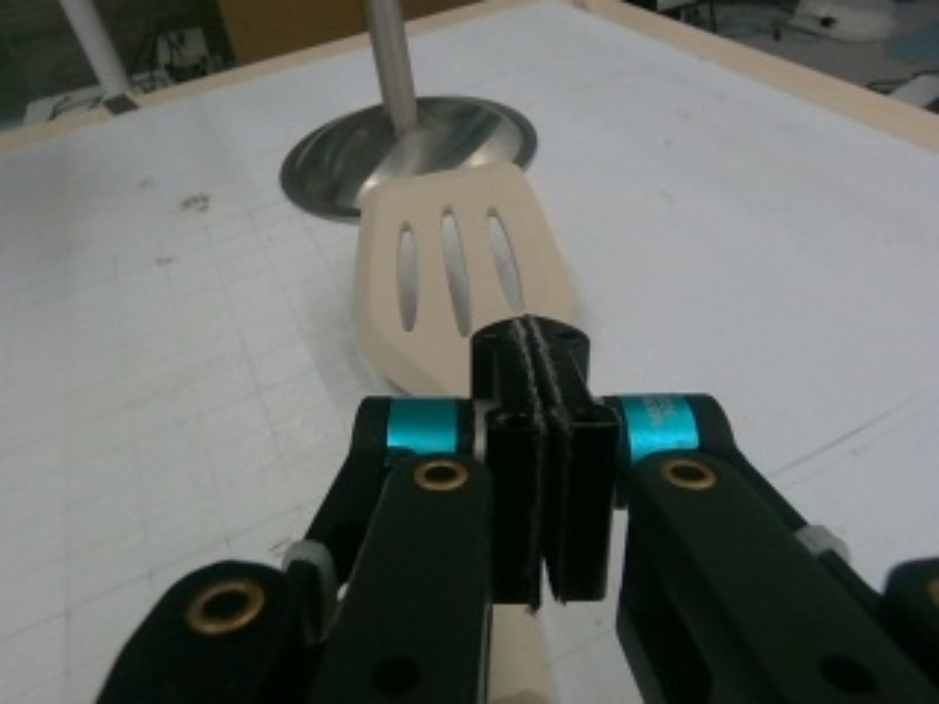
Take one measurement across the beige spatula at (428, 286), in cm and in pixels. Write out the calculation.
Physical span ≈ 7.4 cm
Edge pixels: (355, 299), (563, 265)
Apparent span = √((563 - 355)² + (299 - 265)²) = 211 px
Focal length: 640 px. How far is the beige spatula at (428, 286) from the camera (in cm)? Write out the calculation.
Distance = focal length × physical span / apparent span = 640 × 7.4 / 211 = 22.4 cm
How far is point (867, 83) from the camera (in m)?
1.78
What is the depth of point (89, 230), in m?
0.35
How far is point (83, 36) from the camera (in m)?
1.83
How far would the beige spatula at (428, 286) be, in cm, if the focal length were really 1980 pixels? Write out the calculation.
Distance = focal length × physical span / apparent span = 1980 × 7.4 / 211 = 69.4 cm
